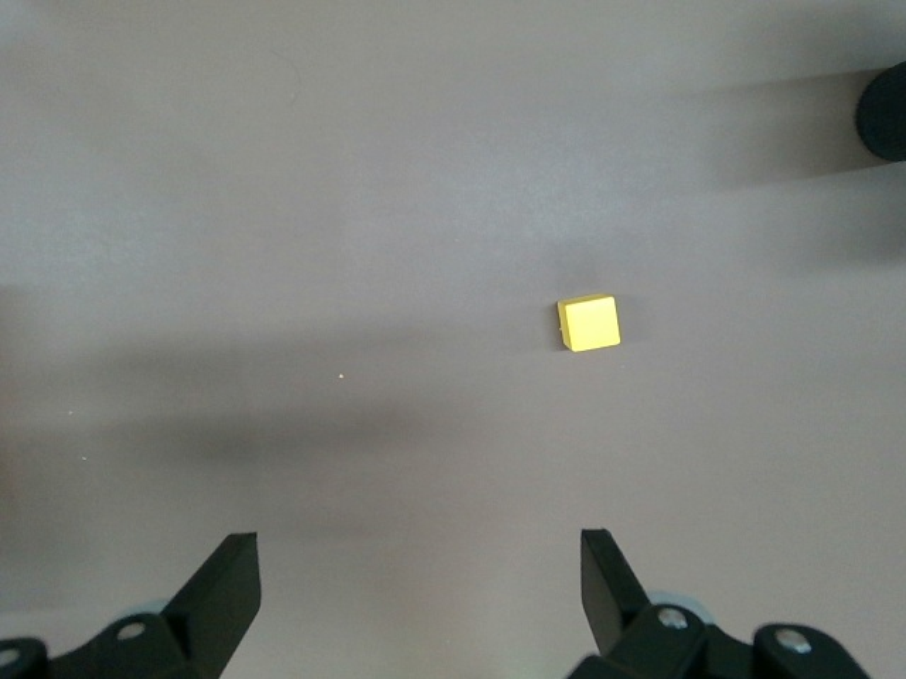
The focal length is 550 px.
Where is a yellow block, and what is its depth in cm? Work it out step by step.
Pixel: (589, 321)
Endpoints: (584, 295), (593, 350)
Span in the image = √((593 - 584)² + (350 - 295)²) = 56 px
True span ≈ 5.6 cm
Depth = focal length · true span / span in the image = 550 · 5.6 / 56 = 55.0 cm
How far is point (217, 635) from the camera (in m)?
0.12
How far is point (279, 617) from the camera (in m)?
0.66
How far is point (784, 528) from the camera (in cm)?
63.4
